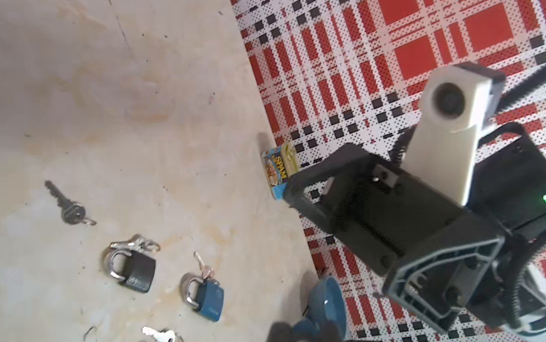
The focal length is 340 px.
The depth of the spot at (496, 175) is 25.5 centimeters.
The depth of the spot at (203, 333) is 42.2 centimeters.
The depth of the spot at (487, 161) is 26.8 centimeters.
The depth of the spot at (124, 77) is 41.6 centimeters.
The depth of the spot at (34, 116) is 31.4 centimeters.
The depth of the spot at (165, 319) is 38.1 centimeters.
